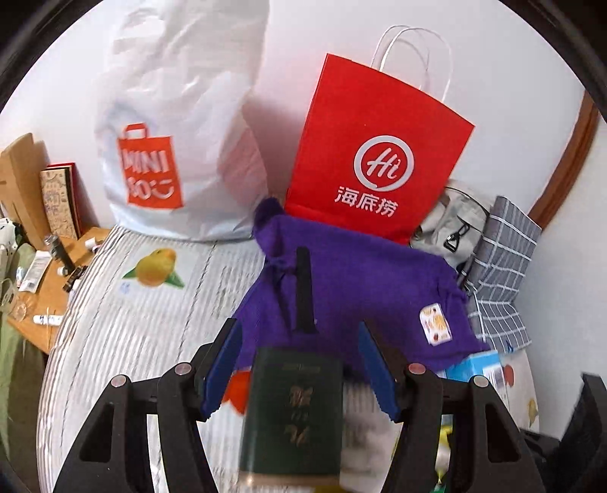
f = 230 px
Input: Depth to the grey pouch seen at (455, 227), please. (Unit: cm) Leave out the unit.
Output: 36.3
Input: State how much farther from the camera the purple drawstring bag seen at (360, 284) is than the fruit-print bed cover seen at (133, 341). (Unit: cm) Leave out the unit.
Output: 13.7
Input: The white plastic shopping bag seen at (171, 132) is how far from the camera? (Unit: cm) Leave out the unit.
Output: 16.4
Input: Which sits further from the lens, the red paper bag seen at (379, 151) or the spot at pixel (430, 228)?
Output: spot at pixel (430, 228)
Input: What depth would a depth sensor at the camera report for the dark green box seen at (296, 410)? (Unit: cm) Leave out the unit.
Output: 15.5
